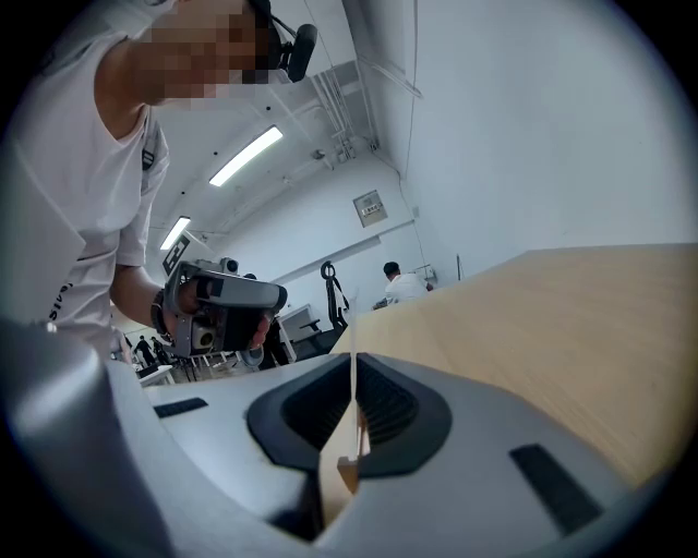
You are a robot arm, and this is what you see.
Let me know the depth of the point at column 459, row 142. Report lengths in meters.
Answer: Roughly 0.76 m
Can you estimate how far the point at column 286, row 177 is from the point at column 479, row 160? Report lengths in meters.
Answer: Roughly 2.83 m
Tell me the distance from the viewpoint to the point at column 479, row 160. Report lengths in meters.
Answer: Roughly 0.69 m
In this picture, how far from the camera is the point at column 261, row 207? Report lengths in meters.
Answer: Roughly 3.14 m
